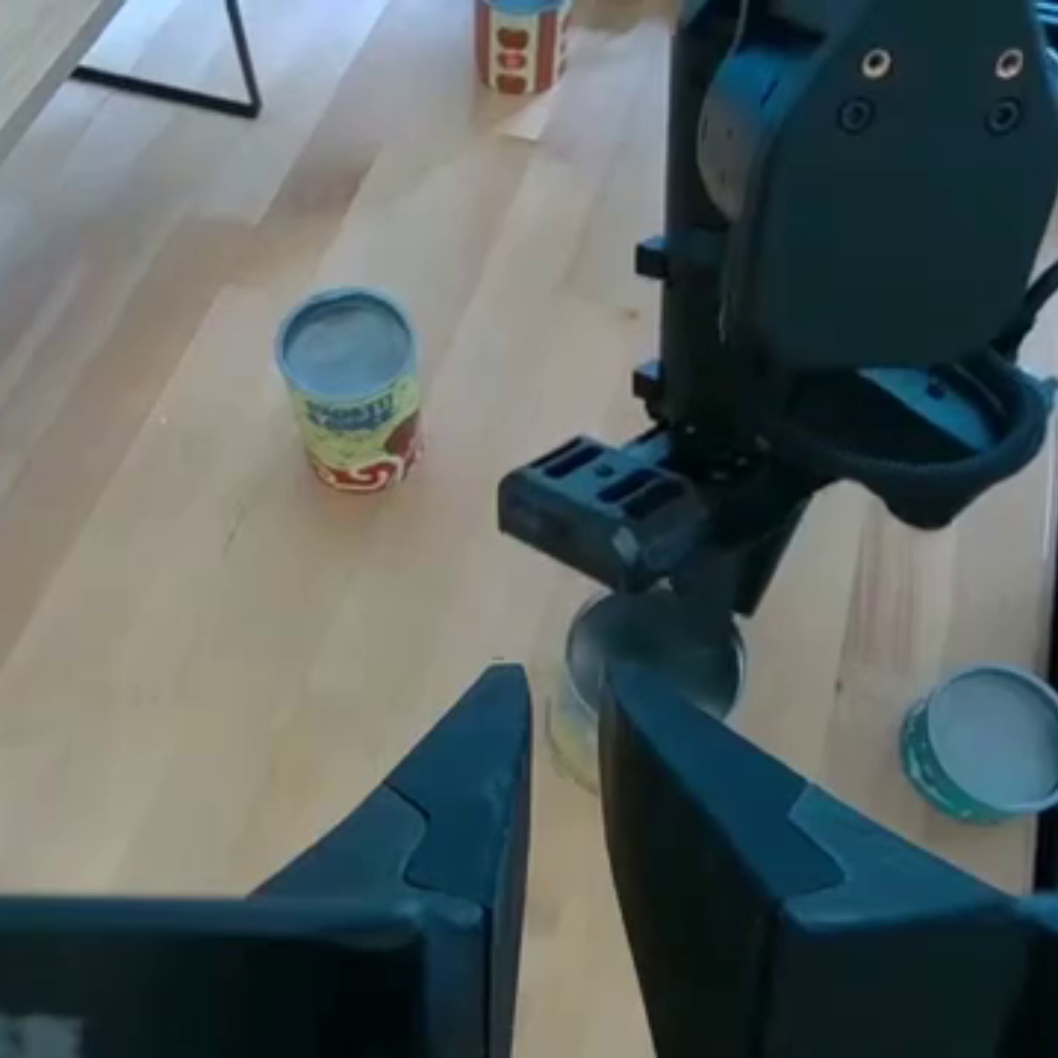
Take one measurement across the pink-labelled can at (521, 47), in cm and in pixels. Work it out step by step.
True size ≈ 5.6 cm
Endpoints: (475, 47), (564, 47)
Apparent size = 564 − 475 = 89 px
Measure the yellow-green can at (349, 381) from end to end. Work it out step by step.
True size ≈ 10.0 cm
Endpoints: (339, 289), (362, 491)
Apparent size = √((362 − 339)² + (491 − 289)²) = 203 px
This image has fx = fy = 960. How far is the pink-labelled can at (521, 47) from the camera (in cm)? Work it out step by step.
Depth = focal length × true size / apparent size = 960 × 5.6 / 89 = 60.4 cm
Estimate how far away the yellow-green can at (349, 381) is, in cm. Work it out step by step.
Depth = focal length × true size / apparent size = 960 × 10.0 / 203 = 47.3 cm
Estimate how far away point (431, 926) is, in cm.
3.7
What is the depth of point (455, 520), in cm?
48.8
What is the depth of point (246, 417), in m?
0.516
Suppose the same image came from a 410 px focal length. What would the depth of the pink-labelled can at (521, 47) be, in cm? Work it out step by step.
Depth = focal length × true size / apparent size = 410 × 5.6 / 89 = 25.8 cm
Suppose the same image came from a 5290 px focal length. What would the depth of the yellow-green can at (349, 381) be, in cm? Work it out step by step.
Depth = focal length × true size / apparent size = 5290 × 10.0 / 203 = 260.6 cm
